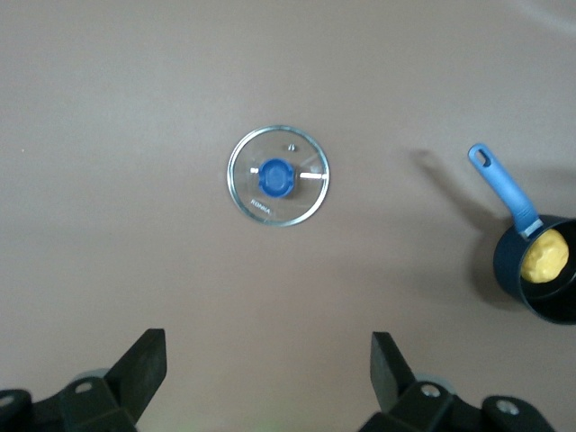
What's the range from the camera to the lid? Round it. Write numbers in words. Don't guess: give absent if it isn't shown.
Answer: Twenty-two inches
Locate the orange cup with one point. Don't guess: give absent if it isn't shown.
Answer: absent
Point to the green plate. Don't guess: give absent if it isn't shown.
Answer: absent
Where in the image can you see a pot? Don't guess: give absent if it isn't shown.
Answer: (508, 270)
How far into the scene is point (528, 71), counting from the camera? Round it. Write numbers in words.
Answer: Twenty-two inches
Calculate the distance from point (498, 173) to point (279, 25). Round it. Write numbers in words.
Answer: Sixteen inches
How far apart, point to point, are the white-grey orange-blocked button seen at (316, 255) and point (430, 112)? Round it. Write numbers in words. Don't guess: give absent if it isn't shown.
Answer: absent
